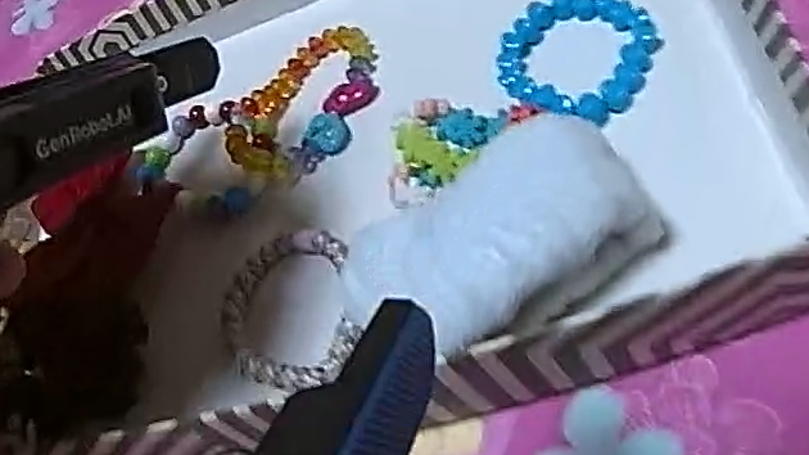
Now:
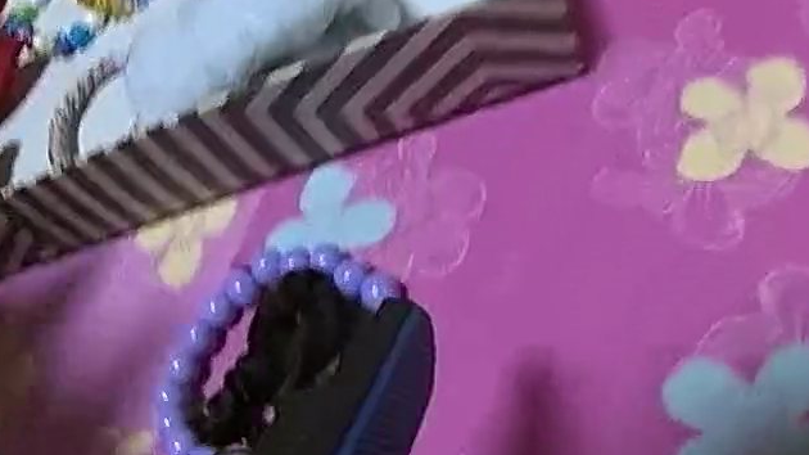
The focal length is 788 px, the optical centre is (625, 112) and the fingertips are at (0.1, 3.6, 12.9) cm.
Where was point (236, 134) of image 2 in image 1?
[506, 369]
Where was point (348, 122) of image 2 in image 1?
[629, 353]
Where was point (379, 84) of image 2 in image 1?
[677, 321]
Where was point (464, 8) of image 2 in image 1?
[780, 253]
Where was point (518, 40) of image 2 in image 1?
out of view
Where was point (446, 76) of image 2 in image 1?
[742, 310]
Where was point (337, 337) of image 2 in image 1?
out of view
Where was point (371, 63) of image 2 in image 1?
[678, 306]
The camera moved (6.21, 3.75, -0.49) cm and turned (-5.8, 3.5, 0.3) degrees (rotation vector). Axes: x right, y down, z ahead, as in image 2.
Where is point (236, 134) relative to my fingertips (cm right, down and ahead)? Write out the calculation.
Match in image 1: (506, 369)
Lens distortion: too large to triangulate
Depth ~ 18.7 cm
Right of the camera ~ -10.1 cm
Down from the camera ~ 0.6 cm
Offset = (right, down, depth) - fingertips = (-10.1, 0.6, 18.7) - (0.1, 3.6, 12.9) = (-10.2, -3.0, 5.8) cm
Between the fingers? no
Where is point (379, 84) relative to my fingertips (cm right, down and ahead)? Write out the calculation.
Match in image 1: (677, 321)
Lens distortion: small
Without the rotation = (677, 321) rotated by (5.8, -3.5, -0.3) degrees = (629, 237)
Parallax in x = 629 - 379 = 250 px
Pixels from centre = 629 - 625 = 4 px
Depth = (focal length * move right - pixels from centre * move ahead) / parallax = (788 * 6.21 - 4 * (-0.49)) / 250 = (4893.48 - (-1.96)) / 250 = 4895.44 / 250 = 19.6 cm
Right of the camera ~ -6.3 cm
Down from the camera ~ -0.7 cm
Offset = (right, down, depth) - fingertips = (-6.3, -0.7, 19.6) - (0.1, 3.6, 12.9) = (-6.4, -4.3, 6.7) cm
Between the fingers? no
